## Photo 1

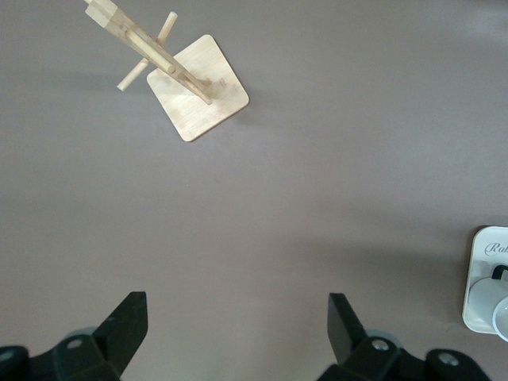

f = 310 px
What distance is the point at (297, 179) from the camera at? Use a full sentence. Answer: The camera sees the point at (297, 179) at a depth of 63 centimeters.
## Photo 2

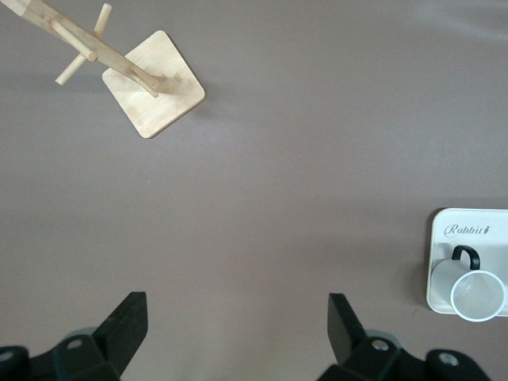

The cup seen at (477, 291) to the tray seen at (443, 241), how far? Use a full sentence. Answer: As the crow flies, the cup seen at (477, 291) to the tray seen at (443, 241) is 11 centimeters.
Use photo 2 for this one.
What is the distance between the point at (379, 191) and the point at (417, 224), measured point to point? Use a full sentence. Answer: The estimated distance from the point at (417, 224) to the point at (379, 191) is 11 centimeters.
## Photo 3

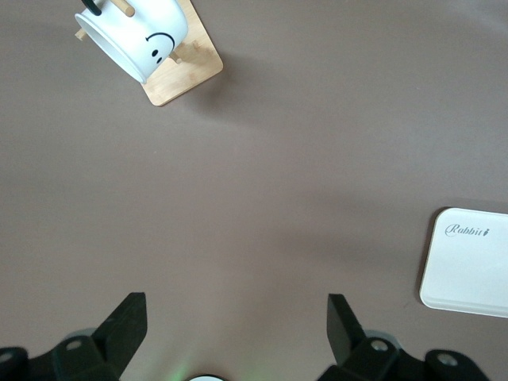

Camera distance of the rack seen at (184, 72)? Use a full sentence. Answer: The camera is separated from the rack seen at (184, 72) by 60 centimeters.
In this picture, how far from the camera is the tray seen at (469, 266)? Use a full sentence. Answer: In this image, the depth of the tray seen at (469, 266) is roughly 64 centimeters.
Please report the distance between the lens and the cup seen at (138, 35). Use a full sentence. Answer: The cup seen at (138, 35) lies at roughly 32 centimeters from the camera.
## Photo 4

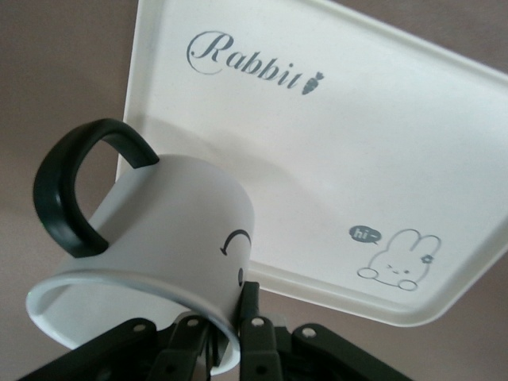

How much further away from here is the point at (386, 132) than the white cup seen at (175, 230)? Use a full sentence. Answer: In this image, the point at (386, 132) is behind the white cup seen at (175, 230) by roughly 8 centimeters.
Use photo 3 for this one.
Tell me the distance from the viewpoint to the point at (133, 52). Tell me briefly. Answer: The scene depth at the point at (133, 52) is 33 centimeters.
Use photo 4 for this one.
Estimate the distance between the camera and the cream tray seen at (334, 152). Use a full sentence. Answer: From where the picture was taken, the cream tray seen at (334, 152) is about 22 centimeters away.
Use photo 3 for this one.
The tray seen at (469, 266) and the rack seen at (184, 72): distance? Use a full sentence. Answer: The direct distance between the tray seen at (469, 266) and the rack seen at (184, 72) works out to 71 centimeters.
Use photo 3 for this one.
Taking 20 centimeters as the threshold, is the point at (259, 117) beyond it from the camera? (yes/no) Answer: Yes.
